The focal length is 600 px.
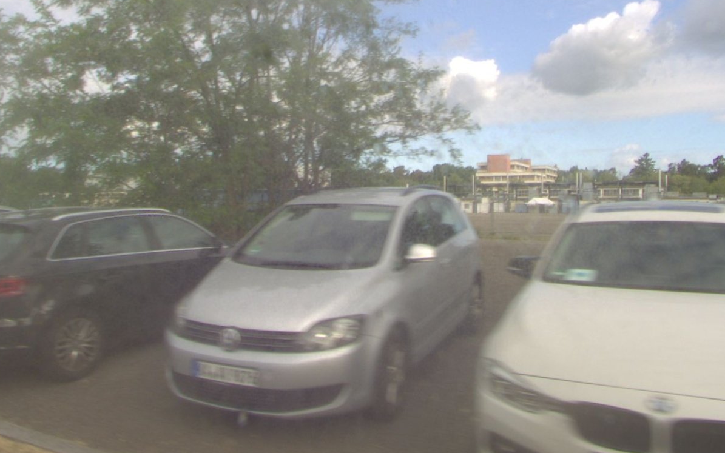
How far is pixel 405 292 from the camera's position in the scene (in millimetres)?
4520

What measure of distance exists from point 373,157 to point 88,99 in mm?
7127

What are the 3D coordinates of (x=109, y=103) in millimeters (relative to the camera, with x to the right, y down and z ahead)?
(-5094, -2376, 11628)

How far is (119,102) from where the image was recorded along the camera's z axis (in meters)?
12.4

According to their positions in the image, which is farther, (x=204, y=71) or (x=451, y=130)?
(x=451, y=130)

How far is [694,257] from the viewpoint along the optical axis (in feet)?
15.6

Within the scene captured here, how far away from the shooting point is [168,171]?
1082 centimetres

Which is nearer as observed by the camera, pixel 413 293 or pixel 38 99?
pixel 413 293

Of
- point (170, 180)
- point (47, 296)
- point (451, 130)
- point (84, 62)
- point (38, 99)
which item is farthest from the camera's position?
point (451, 130)

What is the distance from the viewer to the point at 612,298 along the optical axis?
357cm

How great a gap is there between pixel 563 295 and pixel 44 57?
10734 millimetres

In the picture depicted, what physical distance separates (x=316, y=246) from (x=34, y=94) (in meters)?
6.57

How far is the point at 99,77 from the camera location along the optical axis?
10.4 m

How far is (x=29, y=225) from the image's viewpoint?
16.3ft

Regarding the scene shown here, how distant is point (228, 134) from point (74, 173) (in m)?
4.12

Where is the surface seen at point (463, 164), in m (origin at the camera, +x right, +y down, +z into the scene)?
(2.71, -1.62, 16.23)

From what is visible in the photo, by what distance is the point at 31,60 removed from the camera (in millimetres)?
10826

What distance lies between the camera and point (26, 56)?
1083cm

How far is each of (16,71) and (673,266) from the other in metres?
10.9

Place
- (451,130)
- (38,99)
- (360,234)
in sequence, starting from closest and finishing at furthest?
(360,234), (38,99), (451,130)

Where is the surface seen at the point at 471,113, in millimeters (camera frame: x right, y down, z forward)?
(2856, -2879, 15814)

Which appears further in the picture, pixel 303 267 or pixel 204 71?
pixel 204 71

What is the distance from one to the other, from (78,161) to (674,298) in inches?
375
